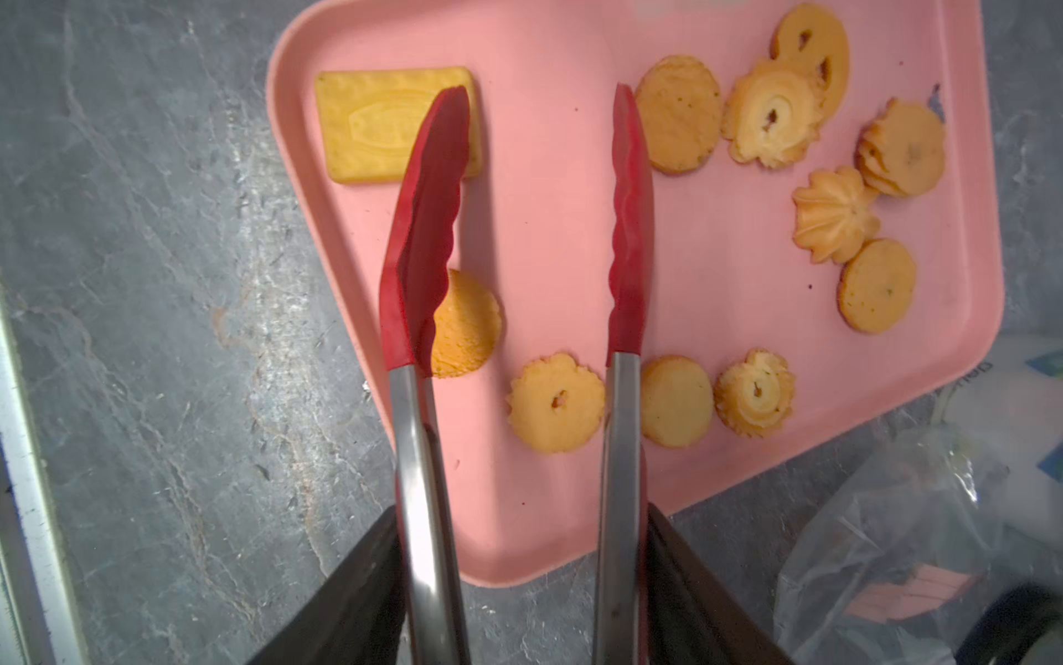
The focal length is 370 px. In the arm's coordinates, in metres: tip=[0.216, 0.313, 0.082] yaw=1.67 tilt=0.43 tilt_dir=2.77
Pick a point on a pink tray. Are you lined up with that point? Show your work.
Pink tray: pixel (739, 289)
Going straight down, the gripper lands at: (492, 433)
Offset right in the picture ≈ 0.116 m
Offset up in the picture ≈ 0.060 m
Picture right, in the arm's axes = (cos(yaw), sin(yaw)) = (cos(1.67), sin(1.67)) = (-0.099, 0.995)
Picture up, in the arm's axes = (-sin(yaw), cos(yaw)) = (-0.995, -0.099)
Move = offset right * picture right + offset up * picture up = 0.116 * (-0.099, 0.995) + 0.060 * (-0.995, -0.099) = (-0.071, 0.109) m
New position = tip + move = (0.216, 0.313) + (-0.071, 0.109) = (0.145, 0.422) m
Length of the move = sqrt((-0.071)^2 + 0.109^2) = 0.130 m
Lined up (within 0.02 m)? 0.130 >= 0.02, so no
